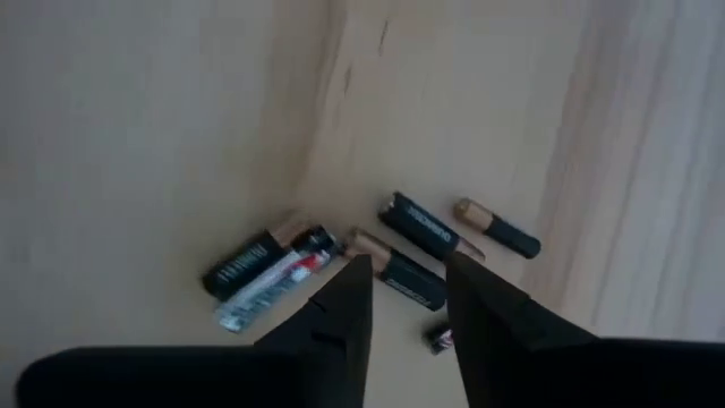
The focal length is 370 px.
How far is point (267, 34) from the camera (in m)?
0.14
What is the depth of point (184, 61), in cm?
12.8
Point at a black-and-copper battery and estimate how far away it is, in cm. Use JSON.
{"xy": [414, 281], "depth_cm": 14.9}
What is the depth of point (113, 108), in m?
0.12
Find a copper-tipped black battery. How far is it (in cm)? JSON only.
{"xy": [471, 213], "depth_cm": 15.7}
